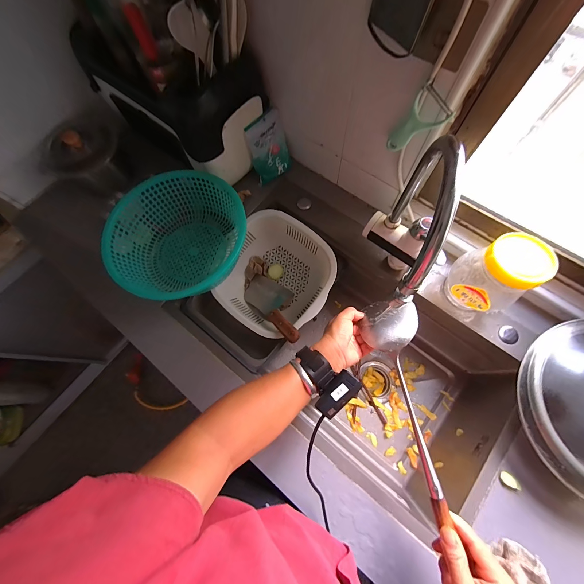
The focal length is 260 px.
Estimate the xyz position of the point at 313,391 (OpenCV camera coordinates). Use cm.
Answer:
(3.2, 14.9, 39.0)

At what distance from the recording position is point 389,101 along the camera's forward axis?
0.560 m

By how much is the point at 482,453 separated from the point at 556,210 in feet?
1.632

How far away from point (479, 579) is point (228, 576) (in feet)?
1.050

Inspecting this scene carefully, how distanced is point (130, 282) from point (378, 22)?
0.580m

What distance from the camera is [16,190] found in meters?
0.644

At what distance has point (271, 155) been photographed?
0.647 m

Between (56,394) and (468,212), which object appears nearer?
(468,212)

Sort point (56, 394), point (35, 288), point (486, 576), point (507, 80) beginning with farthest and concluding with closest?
point (56, 394)
point (35, 288)
point (507, 80)
point (486, 576)

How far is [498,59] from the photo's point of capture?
0.337 meters

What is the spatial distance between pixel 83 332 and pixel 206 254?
860 mm

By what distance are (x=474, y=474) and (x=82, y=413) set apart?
62.90 inches

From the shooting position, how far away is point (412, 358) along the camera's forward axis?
71.6 centimetres

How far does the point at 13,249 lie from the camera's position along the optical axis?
70.8 cm

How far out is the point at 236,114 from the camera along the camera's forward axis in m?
0.506

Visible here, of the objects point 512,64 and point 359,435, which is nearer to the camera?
point 512,64

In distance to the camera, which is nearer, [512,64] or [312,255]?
[512,64]

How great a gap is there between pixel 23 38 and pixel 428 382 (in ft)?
4.556

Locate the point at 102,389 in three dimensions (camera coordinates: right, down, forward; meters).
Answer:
(-0.963, 0.496, 1.326)

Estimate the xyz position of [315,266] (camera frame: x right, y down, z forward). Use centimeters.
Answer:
(6.1, -6.5, 67.4)

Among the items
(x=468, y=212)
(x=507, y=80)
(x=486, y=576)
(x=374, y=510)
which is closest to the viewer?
(x=486, y=576)

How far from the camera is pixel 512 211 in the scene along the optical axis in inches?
22.62

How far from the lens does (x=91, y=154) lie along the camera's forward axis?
0.598 metres
